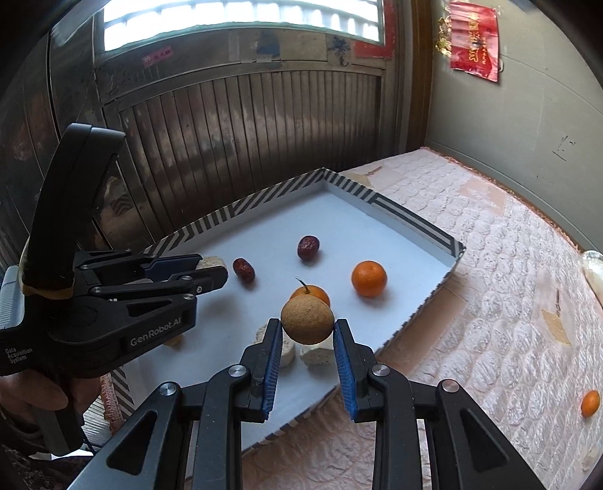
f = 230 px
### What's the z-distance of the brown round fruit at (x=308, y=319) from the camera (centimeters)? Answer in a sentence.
Measured from the camera, the brown round fruit at (x=308, y=319) is 11.3cm away.

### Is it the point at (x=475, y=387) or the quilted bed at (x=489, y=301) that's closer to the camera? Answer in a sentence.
Of the quilted bed at (x=489, y=301) and the point at (x=475, y=387), the one nearer the lens is the point at (x=475, y=387).

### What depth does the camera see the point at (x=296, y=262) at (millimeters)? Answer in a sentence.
The z-distance from the camera to the point at (x=296, y=262) is 236mm.

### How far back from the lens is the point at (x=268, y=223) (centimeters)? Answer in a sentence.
The camera is separated from the point at (x=268, y=223) by 28.4cm.

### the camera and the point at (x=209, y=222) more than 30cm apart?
No

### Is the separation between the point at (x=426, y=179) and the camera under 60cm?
Yes

